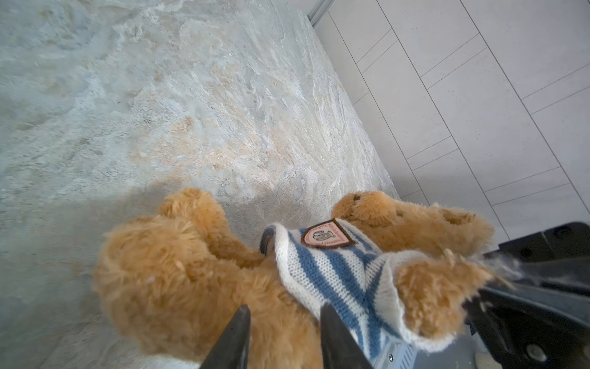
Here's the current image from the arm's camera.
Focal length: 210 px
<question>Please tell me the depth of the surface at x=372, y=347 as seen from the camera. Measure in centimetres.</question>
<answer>Around 11.7 centimetres</answer>
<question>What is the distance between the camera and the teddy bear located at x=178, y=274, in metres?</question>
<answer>Around 0.116 metres</answer>
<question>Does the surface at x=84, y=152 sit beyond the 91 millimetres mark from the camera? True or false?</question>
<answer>True</answer>
